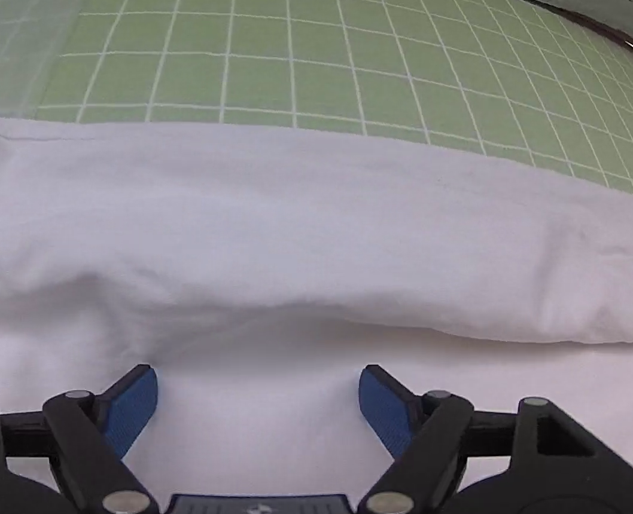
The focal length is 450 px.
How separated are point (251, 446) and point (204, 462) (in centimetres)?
1.7

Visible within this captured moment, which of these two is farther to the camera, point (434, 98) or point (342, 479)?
point (434, 98)

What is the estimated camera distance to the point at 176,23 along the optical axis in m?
0.26

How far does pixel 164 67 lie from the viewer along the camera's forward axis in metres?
0.24

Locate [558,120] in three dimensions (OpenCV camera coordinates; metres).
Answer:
(0.205, -0.113, 0.322)

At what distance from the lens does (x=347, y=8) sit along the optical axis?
0.31m

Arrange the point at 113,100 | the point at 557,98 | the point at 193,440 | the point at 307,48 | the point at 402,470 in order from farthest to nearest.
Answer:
1. the point at 557,98
2. the point at 307,48
3. the point at 113,100
4. the point at 193,440
5. the point at 402,470

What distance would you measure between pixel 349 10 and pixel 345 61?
0.240 ft

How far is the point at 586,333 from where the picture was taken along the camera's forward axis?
205 millimetres

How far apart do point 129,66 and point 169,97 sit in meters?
0.04

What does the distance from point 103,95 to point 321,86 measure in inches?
5.08

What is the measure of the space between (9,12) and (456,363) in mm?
368

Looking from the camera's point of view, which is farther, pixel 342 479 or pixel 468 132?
pixel 468 132

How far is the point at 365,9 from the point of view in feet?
1.05

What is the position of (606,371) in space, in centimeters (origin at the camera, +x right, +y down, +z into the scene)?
(16.7, 6.2, 20.9)

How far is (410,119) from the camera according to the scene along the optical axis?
26.6 centimetres

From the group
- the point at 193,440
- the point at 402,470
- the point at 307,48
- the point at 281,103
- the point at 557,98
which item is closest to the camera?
the point at 402,470

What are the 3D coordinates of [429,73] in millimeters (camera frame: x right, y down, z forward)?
(84, -132, 297)

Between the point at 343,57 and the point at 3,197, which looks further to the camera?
the point at 343,57

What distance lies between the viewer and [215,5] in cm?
27.9

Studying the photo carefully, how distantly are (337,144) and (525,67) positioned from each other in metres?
0.25

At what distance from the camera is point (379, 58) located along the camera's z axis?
0.29 m

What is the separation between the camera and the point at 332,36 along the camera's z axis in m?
0.29
